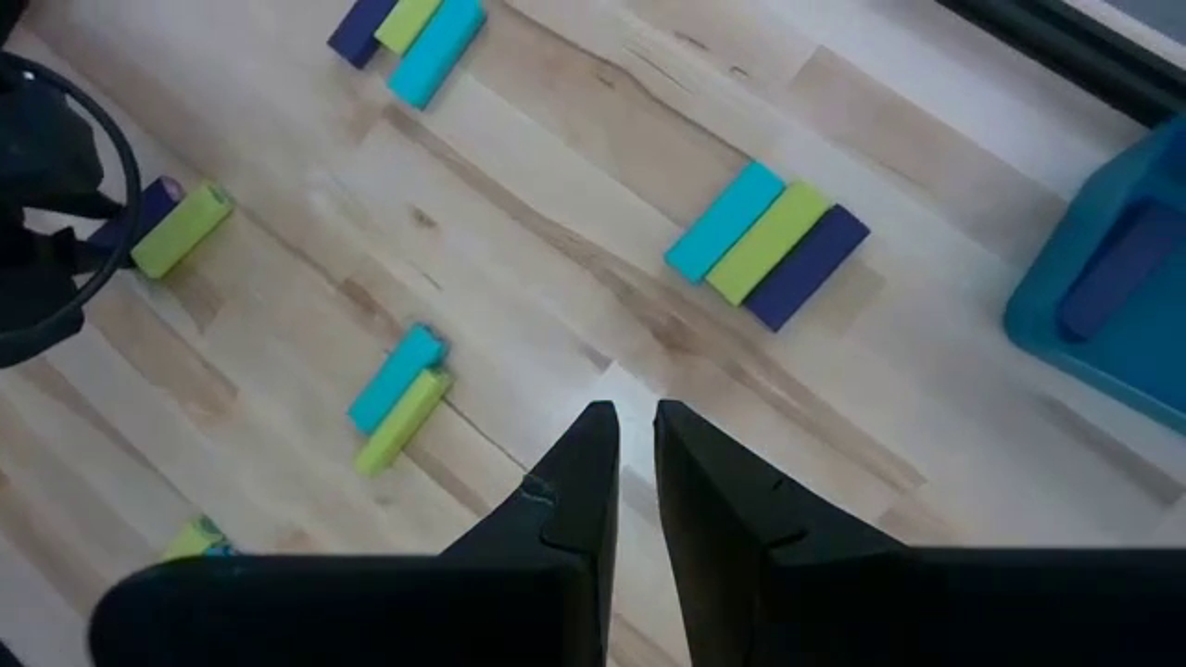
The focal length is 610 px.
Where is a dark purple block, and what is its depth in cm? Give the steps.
Location: (812, 260)
Edges: (758, 318), (853, 217)
Size in the image = √((853 - 758)² + (318 - 217)²) = 139 px
Actual size ≈ 7.5 cm
Distance = focal length · actual size / size in the image = 610 · 7.5 / 139 = 32.9 cm
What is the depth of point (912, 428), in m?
0.333
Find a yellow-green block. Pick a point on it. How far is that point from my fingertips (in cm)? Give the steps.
Where the fingertips would meet: pixel (648, 430), depth ≈ 10.9 cm
Yellow-green block: pixel (801, 206), depth ≈ 33.3 cm
Forward = object depth - fingertip depth = 33.3 - 10.9 = 22.4 cm
Right of the fingertips ≈ 10.7 cm
Down from the fingertips ≈ -8.6 cm
Total distance = √(forward² + right² + down²) = √(22.4² + 10.7² + (-8.6)²) = 26.3 cm
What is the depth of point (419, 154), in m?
0.393
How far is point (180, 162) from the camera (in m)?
0.429
